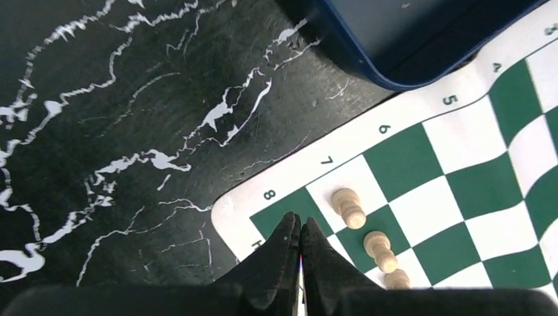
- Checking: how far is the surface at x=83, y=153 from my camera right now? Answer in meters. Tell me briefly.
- Seen from the camera, the surface at x=83, y=153 lies at a depth of 0.200 m.
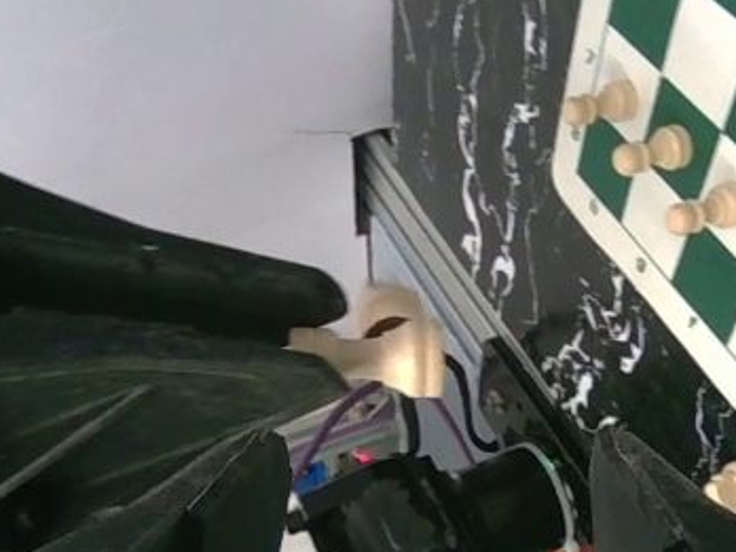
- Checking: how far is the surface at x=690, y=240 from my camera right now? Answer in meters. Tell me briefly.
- Seen from the camera, the surface at x=690, y=240 lies at a depth of 0.336 m.
